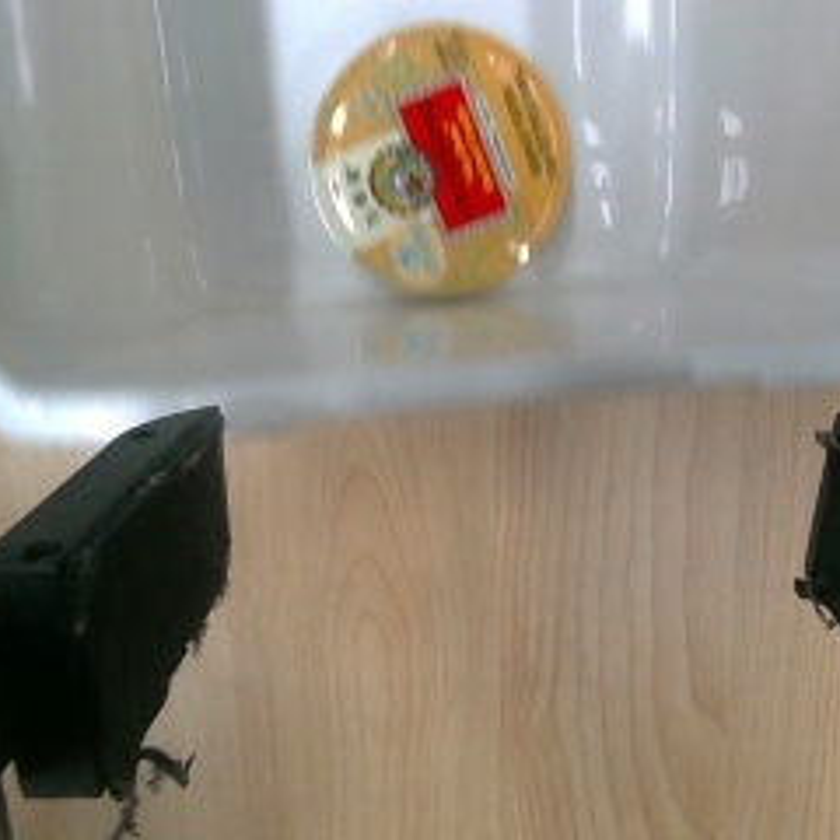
width across the tin located at (442, 159) (centimeters) = 7.1
the tin located at (442, 159) depth value (centimeters) = 21.0
